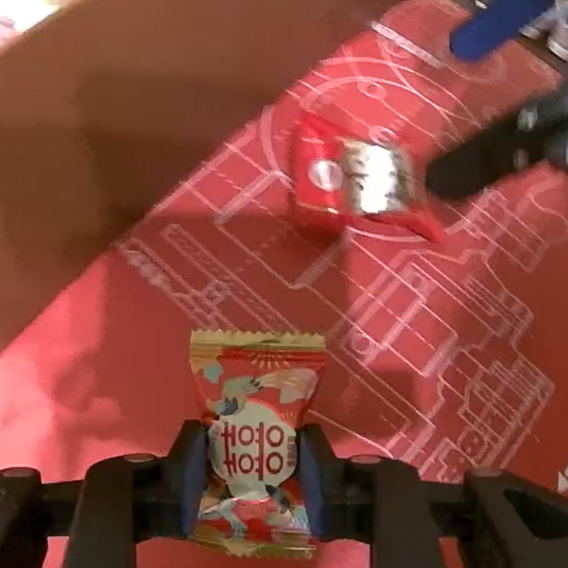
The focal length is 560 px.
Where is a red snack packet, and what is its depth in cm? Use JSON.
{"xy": [255, 382], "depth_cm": 15.1}
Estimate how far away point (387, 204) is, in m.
0.213
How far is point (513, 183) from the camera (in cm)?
24.9
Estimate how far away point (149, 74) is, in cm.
17.0
